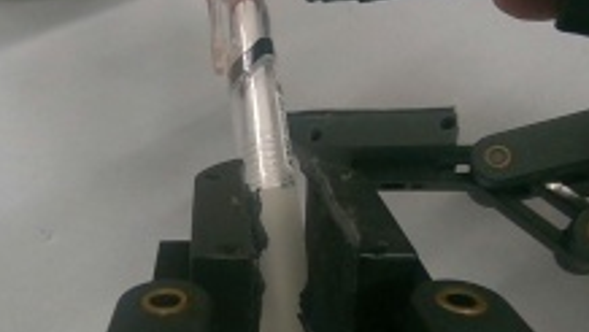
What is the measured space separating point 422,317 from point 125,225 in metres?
0.122

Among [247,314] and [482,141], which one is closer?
[247,314]

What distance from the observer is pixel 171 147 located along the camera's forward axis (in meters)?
0.195

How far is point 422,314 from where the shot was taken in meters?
0.071

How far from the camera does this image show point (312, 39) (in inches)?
9.67

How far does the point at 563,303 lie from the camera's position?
212 millimetres

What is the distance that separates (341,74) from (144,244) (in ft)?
0.362

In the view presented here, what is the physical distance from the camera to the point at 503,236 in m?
0.220

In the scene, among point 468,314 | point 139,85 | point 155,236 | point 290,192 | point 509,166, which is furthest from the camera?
point 139,85

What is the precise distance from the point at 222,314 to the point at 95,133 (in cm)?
12.8

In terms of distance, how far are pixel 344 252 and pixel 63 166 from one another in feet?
0.416

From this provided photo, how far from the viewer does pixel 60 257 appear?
0.161 metres

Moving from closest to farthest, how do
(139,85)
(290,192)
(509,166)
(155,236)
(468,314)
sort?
(468,314) < (290,192) < (509,166) < (155,236) < (139,85)

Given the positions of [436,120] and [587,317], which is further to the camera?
[587,317]

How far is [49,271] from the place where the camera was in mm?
157

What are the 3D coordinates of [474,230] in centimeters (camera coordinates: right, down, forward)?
(6.3, 2.3, 21.7)

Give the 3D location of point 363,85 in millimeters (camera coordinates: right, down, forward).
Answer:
(26, -32, 240)

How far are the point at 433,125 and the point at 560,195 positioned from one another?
28 millimetres

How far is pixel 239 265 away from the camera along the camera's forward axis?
0.246 ft

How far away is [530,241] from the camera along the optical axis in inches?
8.79

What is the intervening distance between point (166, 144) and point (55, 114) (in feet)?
0.123

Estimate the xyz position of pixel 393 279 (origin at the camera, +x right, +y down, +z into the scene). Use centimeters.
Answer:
(1.2, 1.4, 7.6)

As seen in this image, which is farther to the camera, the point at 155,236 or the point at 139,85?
the point at 139,85
